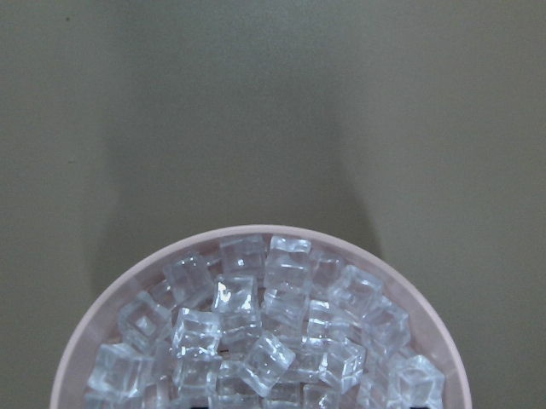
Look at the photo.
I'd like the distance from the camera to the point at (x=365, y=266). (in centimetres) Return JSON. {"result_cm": 20.3}
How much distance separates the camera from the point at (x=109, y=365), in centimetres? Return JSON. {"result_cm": 21.1}
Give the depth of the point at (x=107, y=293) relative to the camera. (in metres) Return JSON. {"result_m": 0.181}
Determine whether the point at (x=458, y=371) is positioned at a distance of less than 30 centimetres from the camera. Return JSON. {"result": true}
